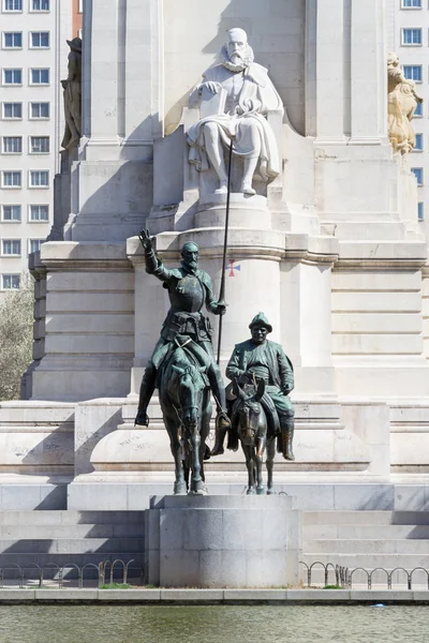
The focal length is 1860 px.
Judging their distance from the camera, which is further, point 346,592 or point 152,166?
point 152,166

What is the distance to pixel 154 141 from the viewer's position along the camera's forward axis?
43.0 meters

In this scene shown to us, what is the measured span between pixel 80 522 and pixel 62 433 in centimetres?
539

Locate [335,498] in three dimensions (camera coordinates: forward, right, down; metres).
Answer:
(36.84, 2.39, 3.52)

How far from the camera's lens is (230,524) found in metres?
30.0

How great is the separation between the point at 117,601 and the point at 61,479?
37.1ft

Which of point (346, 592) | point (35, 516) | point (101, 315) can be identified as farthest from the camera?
point (101, 315)

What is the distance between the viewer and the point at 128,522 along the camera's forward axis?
113 ft

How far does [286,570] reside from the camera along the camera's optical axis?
30.2m

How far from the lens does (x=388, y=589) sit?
28719 mm

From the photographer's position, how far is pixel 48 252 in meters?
42.4

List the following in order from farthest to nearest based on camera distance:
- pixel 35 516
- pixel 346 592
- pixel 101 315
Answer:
pixel 101 315 > pixel 35 516 > pixel 346 592

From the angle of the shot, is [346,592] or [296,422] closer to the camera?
[346,592]

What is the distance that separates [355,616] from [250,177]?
1597cm

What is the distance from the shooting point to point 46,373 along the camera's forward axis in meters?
42.2

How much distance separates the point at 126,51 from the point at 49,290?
5929mm

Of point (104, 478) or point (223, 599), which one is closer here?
point (223, 599)

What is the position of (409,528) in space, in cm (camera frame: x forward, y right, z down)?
(3444, 361, 385)

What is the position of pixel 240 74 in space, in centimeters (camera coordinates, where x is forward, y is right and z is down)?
(4222, 60, -562)

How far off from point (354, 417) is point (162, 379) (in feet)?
29.2

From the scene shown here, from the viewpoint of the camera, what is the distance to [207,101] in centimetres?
4181

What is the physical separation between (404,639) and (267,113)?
64.4 ft

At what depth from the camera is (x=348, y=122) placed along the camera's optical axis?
43125mm
